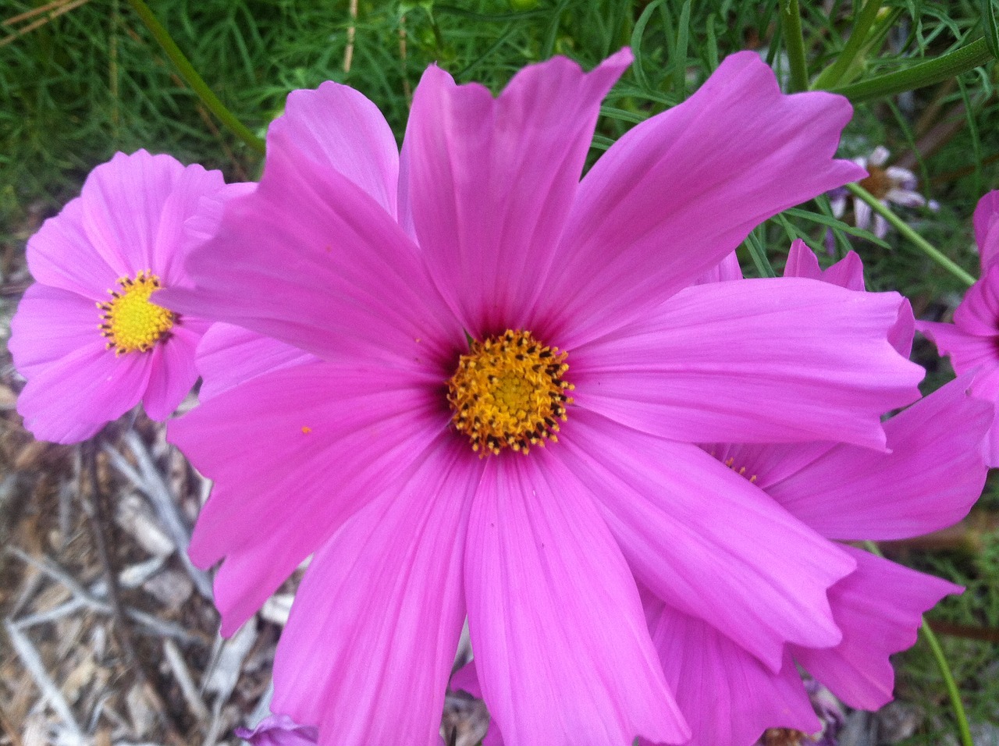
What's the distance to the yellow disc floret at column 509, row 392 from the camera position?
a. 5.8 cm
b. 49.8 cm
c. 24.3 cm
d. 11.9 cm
d.
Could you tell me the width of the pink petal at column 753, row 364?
1.8 cm
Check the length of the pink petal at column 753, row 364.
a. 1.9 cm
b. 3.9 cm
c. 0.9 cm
b.
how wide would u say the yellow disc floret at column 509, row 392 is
1.5 cm
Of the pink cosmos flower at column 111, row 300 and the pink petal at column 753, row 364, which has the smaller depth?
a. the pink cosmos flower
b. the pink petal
b.
